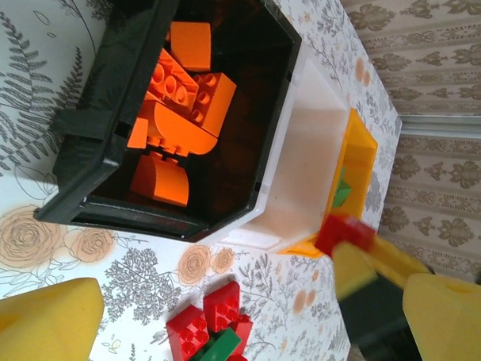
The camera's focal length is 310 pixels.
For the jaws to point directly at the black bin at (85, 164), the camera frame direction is up.
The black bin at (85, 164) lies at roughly fifteen centimetres from the camera.
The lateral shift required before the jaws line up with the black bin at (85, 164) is eight centimetres left.
